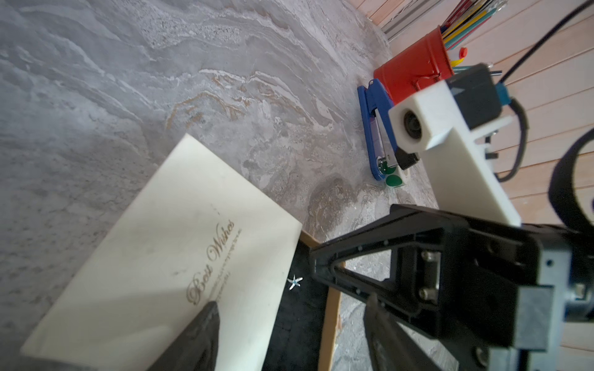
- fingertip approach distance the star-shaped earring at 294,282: 4cm
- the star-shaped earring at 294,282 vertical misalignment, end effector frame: down 3cm
